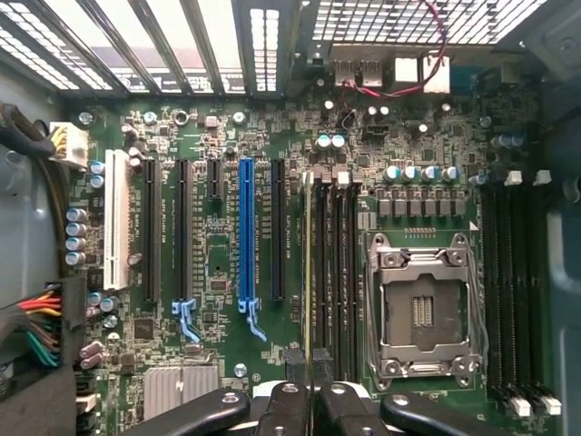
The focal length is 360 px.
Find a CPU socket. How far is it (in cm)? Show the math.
Location: (423, 310)
Opposite edges: (422, 248), (424, 376)
Size in pixels = sqrt((424 - 422)^2 + (376 - 248)^2) = 128 px
Actual size: about 8.4 cm
Depth = focal length * actual size / size in pixels = 360 * 8.4 / 128 = 23.6 cm
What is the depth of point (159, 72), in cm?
20.5
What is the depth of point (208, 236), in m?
0.235
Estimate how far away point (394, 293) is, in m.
0.236
